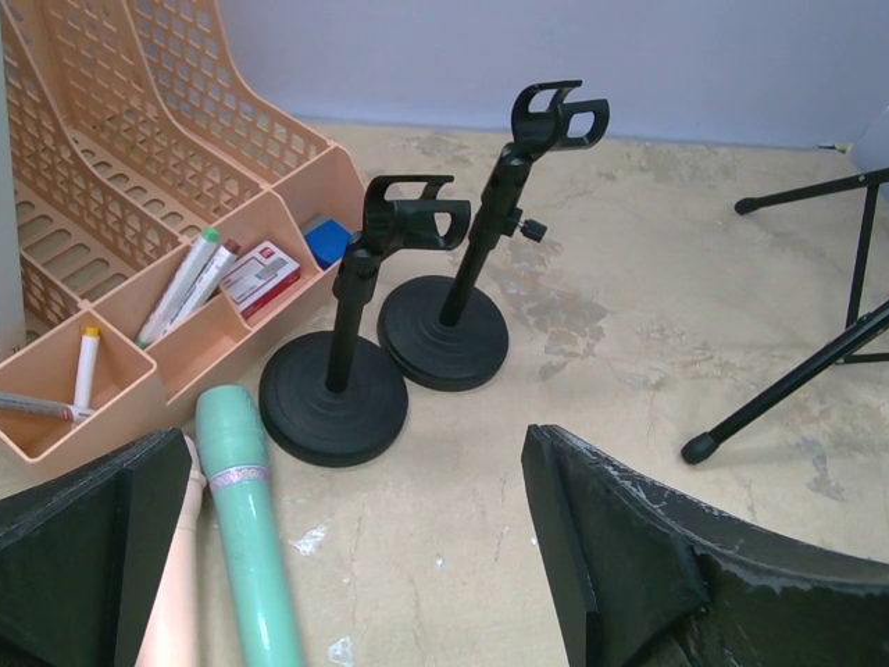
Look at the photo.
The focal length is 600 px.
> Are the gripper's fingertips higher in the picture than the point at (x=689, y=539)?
Yes.
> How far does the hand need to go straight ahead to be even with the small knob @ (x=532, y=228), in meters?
That'd be 0.24 meters.
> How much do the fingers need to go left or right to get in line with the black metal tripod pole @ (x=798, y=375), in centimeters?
Roughly 31 centimeters to the right.
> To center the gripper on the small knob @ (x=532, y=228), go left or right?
Going by the photo, right.
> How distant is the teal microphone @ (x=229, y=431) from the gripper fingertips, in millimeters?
That's about 256 millimeters.
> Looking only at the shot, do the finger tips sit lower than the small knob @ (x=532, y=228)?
Yes.
